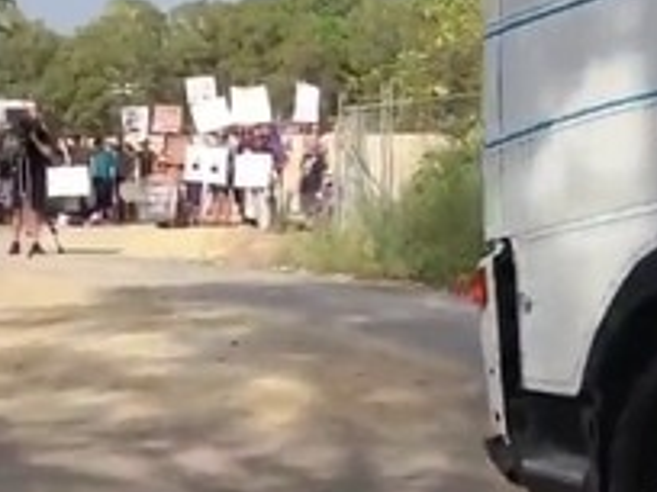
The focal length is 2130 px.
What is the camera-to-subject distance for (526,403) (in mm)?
6932

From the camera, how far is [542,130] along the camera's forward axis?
6.80m

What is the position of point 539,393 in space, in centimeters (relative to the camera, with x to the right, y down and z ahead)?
(68, 48, 686)

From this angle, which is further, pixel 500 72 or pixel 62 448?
pixel 62 448

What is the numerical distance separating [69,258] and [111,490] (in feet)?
49.8

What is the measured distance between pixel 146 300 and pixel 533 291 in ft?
37.7

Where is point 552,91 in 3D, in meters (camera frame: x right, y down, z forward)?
(0.71, -0.49, 6.75)

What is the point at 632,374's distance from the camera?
648 cm

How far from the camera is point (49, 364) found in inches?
550

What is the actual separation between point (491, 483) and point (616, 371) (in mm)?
3015

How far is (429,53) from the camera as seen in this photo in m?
27.1

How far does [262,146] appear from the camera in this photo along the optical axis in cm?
3510

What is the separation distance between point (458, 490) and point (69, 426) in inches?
111

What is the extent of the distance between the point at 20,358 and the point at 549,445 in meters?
7.96

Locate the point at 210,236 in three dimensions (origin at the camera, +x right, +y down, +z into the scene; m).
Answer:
(-1.64, -0.14, 30.06)

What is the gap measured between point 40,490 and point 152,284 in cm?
1050

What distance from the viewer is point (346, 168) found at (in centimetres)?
2435

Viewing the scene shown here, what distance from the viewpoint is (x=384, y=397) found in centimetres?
1220

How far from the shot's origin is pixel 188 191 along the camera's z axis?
1443 inches
